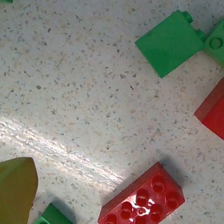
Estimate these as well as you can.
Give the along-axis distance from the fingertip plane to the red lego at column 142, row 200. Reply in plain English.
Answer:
Projected onto the approach axis, the distance from the fingertips to the red lego at column 142, row 200 comes to 6.4 centimeters.
